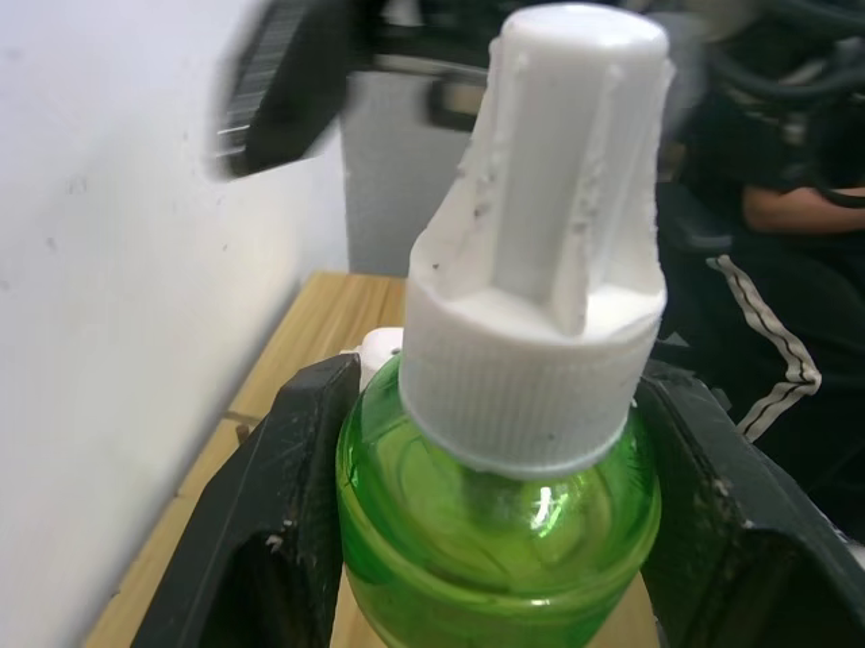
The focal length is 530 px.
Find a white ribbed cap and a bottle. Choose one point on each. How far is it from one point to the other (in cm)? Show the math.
White ribbed cap: at (535, 293), depth ≈ 5.6 cm
Bottle: at (496, 482), depth ≈ 6.2 cm
Difference in the image plane ≈ 2.2 cm
Depth difference = 6.2 - 5.6 = 0.6 cm
Total distance = sqrt(difference in the image plane^2 + depth difference^2) = sqrt(2.2^2 + 0.6^2) = 2.3 cm
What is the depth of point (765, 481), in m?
0.06
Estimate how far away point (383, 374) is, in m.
0.08
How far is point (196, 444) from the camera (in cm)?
36.2
